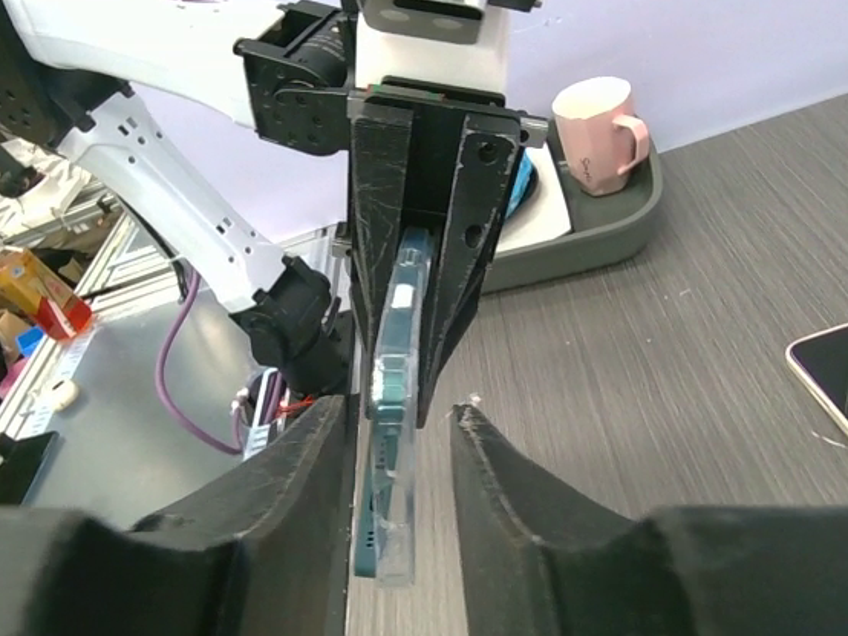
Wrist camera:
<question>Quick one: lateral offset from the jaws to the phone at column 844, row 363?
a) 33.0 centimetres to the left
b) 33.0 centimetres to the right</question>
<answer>b)</answer>
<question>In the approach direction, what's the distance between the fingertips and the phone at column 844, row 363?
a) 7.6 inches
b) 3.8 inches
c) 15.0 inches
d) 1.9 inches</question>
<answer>a)</answer>
